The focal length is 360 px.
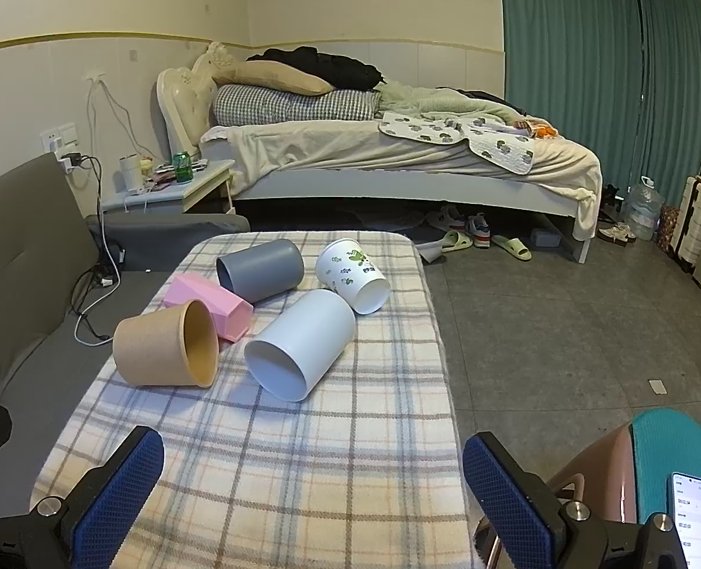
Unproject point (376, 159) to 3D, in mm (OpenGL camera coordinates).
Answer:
(123, 556, -1531)

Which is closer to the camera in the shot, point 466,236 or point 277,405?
point 277,405

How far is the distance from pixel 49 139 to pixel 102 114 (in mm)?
305

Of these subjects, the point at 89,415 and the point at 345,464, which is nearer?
the point at 345,464

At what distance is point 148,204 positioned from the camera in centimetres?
110.4

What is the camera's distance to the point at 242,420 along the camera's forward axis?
30.1 centimetres

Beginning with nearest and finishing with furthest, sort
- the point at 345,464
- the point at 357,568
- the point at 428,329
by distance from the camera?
the point at 357,568 → the point at 345,464 → the point at 428,329

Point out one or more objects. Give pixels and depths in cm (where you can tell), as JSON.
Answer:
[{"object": "pale blue-white cup", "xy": [301, 344], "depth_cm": 30.1}, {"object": "phone", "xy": [693, 531]}, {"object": "white printed cup", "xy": [354, 275], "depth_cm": 42.1}, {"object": "plaid-covered table", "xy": [292, 496], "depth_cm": 23.9}, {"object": "brown paper cup", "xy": [166, 344], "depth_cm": 29.1}, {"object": "pink cup", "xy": [210, 300], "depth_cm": 37.8}]

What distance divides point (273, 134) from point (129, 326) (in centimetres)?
142.3

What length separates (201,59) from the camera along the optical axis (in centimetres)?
166.5

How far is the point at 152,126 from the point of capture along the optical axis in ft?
4.530

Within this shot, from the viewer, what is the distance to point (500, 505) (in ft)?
0.249

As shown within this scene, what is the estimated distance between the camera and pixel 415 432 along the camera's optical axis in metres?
0.292

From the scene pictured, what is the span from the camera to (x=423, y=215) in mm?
1950

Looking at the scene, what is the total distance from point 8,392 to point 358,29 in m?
3.115

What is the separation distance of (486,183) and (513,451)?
1.155 m

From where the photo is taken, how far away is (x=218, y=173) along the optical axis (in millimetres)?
1349

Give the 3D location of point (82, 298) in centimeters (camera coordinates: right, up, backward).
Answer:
(-77.0, -1.9, -83.2)
